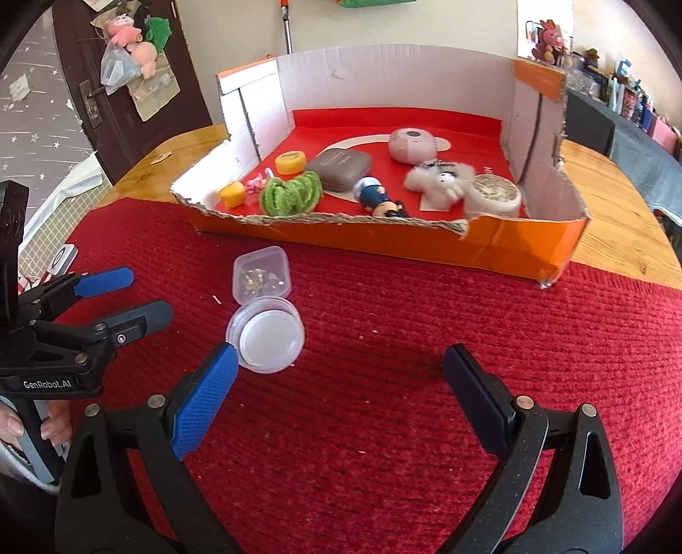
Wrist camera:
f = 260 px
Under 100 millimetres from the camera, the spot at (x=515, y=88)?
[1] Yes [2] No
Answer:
2
